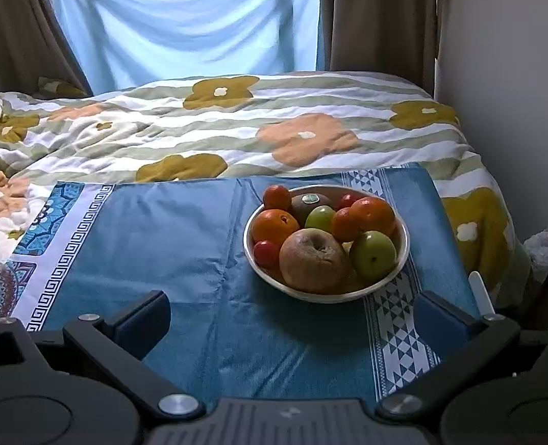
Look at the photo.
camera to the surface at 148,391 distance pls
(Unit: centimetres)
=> 6.2
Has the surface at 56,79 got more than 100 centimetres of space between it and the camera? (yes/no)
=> Yes
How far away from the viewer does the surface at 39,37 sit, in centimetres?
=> 144.0
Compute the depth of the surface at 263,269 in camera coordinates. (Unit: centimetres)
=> 42.0
